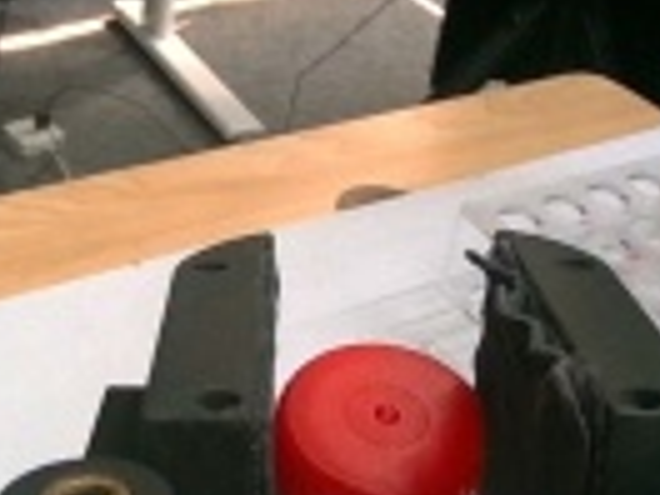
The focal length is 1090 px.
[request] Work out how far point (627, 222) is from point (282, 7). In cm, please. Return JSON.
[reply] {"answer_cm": 184.5}
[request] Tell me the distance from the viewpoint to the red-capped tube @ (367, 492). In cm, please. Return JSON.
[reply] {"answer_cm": 8.6}
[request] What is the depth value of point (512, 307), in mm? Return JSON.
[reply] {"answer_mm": 93}
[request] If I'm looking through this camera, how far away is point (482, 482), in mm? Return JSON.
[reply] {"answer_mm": 95}
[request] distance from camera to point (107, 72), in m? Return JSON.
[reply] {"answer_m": 1.880}
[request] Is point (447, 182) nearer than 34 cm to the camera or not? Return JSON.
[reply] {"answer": false}
